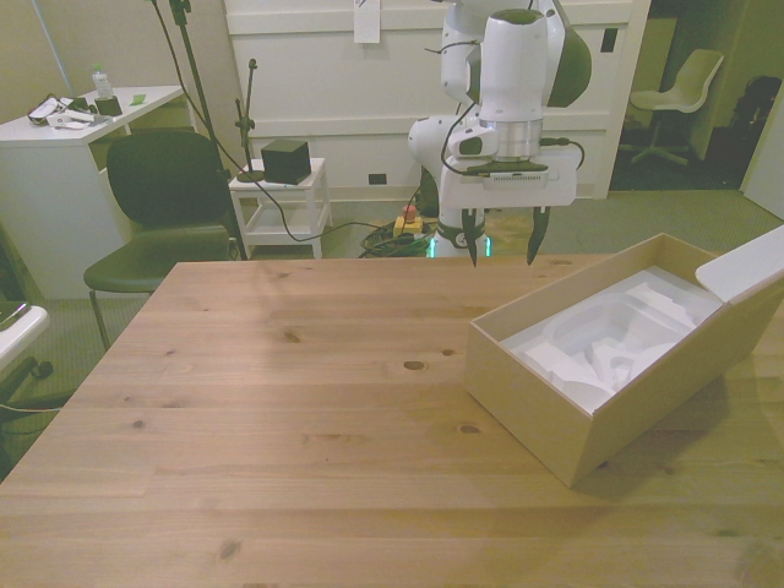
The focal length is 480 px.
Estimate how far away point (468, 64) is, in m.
0.686
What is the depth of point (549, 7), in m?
0.737
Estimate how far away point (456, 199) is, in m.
0.713
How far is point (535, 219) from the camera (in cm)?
73.1
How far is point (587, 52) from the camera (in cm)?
68.4
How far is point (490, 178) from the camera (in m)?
0.699
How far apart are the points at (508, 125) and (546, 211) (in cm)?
15.0
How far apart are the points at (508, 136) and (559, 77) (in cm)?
13.3
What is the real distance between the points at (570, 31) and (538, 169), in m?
0.218
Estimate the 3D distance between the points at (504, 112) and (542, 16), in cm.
11.9
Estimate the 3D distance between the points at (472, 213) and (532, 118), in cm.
15.9
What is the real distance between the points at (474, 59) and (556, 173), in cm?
19.7
